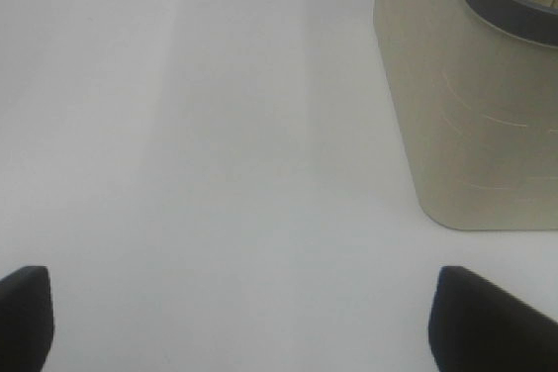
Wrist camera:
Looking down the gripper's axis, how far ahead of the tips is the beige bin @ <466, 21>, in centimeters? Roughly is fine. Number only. 19
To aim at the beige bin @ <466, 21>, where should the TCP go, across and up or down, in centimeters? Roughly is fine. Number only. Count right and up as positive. 13, 5
